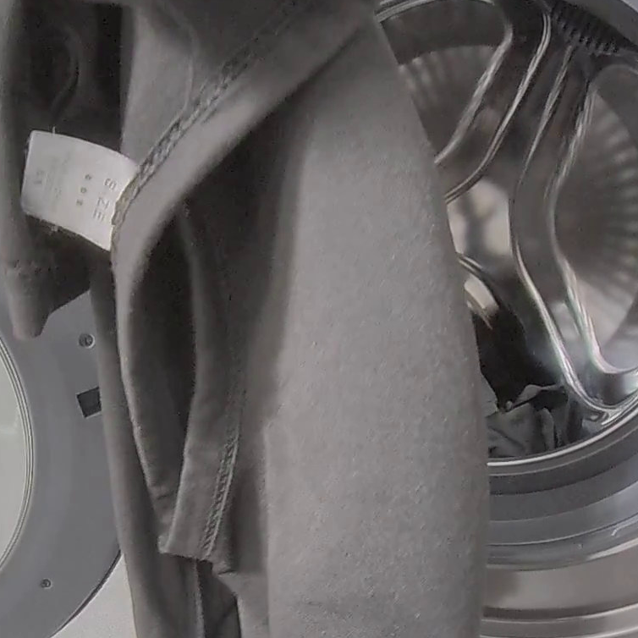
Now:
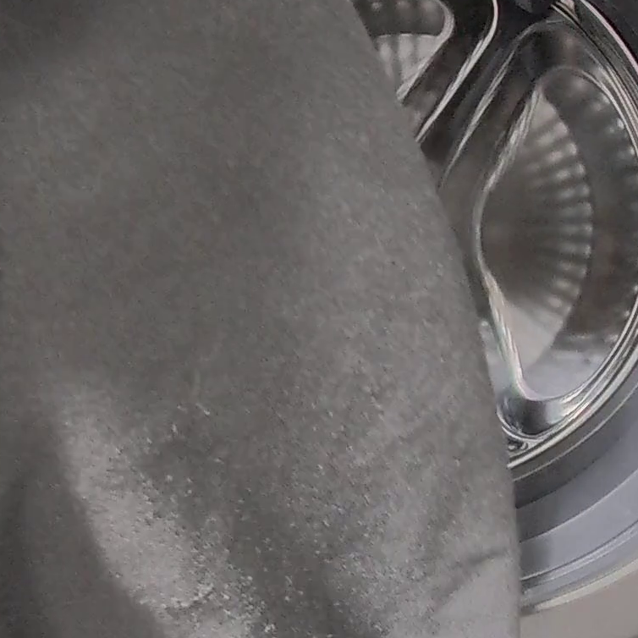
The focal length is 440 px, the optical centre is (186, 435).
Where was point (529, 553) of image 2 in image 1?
[612, 504]
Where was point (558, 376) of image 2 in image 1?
[631, 350]
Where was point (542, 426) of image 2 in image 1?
[621, 397]
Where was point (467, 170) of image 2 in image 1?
[543, 160]
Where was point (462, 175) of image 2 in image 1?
[539, 166]
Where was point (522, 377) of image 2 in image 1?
[599, 353]
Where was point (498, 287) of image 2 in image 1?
[571, 268]
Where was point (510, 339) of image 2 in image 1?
[586, 317]
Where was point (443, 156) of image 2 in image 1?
[519, 152]
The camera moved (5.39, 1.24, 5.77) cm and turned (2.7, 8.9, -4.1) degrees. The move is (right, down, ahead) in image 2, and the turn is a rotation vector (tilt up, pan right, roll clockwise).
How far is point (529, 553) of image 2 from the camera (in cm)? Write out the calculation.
In image 1: (612, 504)
Lens distortion: too large to triangulate
Depth by eye ≈ 13.9 cm
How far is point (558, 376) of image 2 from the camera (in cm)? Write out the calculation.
In image 1: (631, 350)
Lens distortion: too large to triangulate
Depth by eye ≈ 33.2 cm
